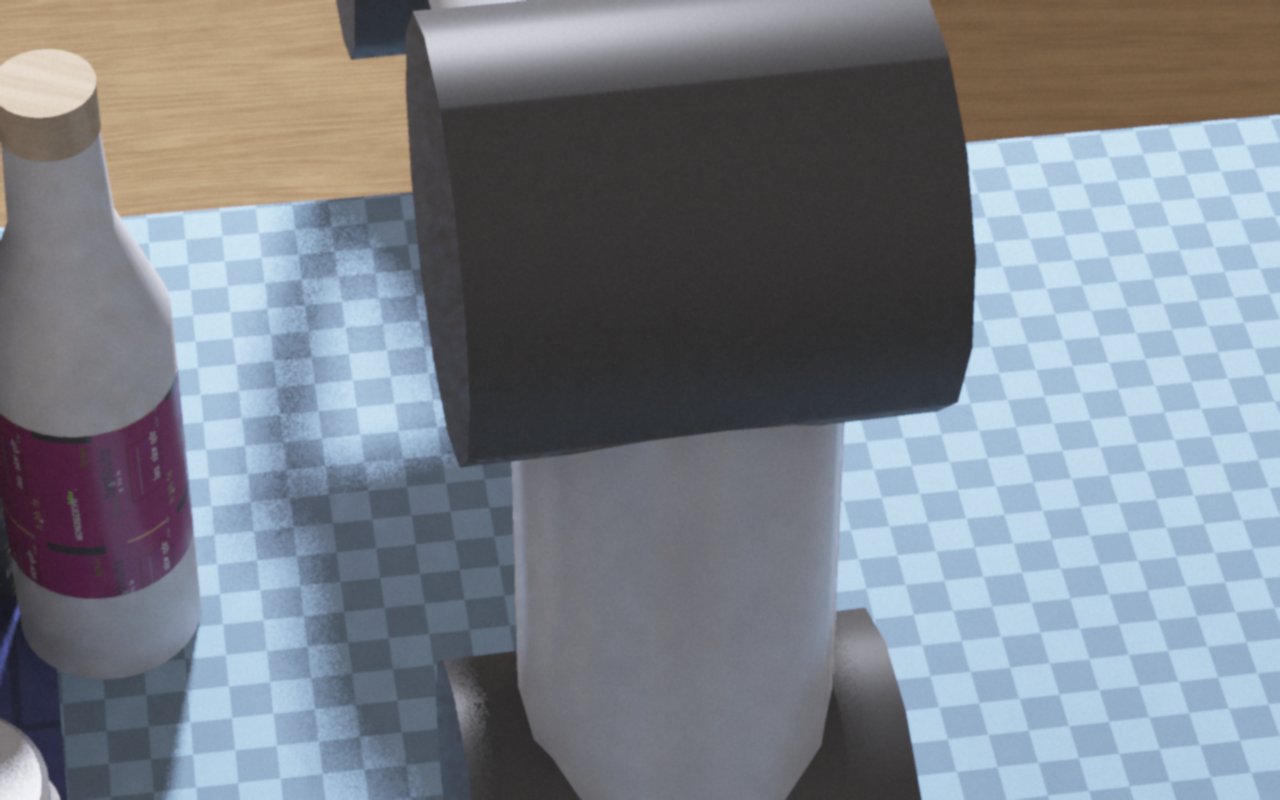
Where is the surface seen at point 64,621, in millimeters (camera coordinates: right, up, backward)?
(-186, -72, -1155)

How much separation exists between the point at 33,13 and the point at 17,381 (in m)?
1.614

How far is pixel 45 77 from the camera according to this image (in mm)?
1031

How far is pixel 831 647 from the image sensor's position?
0.923 metres

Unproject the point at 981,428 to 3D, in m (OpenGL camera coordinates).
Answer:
(0.121, -0.010, -1.262)

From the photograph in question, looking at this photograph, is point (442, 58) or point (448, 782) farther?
point (448, 782)

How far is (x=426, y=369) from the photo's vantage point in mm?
1277

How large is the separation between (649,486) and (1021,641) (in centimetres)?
37.8

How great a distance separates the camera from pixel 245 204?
250.6cm

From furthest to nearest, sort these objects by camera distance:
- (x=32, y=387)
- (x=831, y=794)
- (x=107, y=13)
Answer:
(x=107, y=13) → (x=32, y=387) → (x=831, y=794)

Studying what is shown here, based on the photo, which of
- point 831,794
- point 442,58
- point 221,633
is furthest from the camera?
point 221,633

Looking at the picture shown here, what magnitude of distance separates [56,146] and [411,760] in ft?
0.806

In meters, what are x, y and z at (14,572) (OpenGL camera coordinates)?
(-0.203, -0.056, -1.163)

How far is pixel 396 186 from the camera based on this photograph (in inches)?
99.32

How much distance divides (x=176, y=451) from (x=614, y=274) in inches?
14.49

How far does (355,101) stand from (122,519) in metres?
1.486

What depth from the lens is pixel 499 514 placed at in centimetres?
122.9

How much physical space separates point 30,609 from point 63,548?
44mm

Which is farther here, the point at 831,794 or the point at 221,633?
the point at 221,633

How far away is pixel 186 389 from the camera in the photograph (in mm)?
1267

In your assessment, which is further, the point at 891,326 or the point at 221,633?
the point at 221,633

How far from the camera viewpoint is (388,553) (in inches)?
47.83

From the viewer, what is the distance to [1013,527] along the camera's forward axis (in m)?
1.229
